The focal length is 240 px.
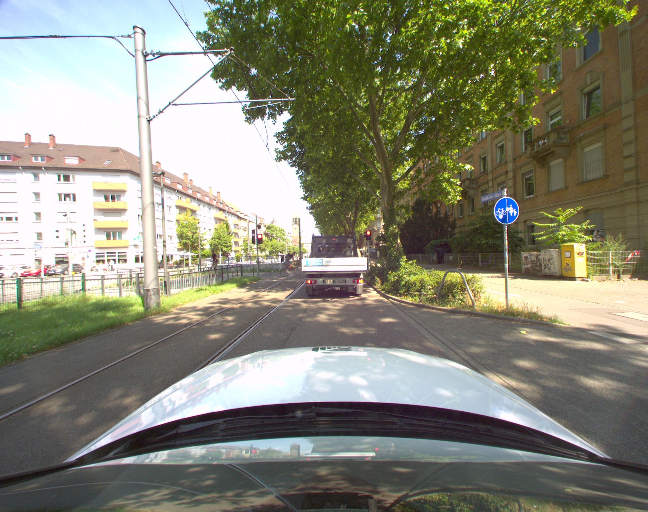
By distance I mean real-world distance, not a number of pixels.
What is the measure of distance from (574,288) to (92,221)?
2073 inches

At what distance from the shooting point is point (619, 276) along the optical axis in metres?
8.63

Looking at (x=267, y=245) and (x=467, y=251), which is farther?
(x=267, y=245)

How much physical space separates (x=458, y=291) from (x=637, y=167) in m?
13.8

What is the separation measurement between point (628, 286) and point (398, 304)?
7362 mm

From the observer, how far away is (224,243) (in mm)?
48109

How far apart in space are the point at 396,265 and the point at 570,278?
624 cm

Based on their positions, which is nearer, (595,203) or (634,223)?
(634,223)

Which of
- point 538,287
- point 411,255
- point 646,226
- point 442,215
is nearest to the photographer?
point 538,287

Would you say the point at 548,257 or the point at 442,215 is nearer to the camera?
the point at 548,257

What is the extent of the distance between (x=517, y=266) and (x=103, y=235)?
50640mm

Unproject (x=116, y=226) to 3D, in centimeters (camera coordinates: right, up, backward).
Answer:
(-3213, 418, -3674)

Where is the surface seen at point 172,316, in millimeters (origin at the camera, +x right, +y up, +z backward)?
(-4024, -1581, -6268)

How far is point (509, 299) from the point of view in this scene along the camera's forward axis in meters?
6.76

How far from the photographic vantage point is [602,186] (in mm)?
13550

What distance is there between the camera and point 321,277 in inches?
356

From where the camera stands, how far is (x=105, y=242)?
3639 cm

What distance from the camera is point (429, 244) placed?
23457mm

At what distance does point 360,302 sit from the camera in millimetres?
7489

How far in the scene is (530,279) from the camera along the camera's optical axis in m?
9.83

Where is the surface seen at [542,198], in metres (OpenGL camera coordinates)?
(15.38, 3.96, -17.45)

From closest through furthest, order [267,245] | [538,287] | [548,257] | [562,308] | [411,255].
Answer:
[562,308] → [538,287] → [548,257] → [411,255] → [267,245]

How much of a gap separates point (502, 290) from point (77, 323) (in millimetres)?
11921
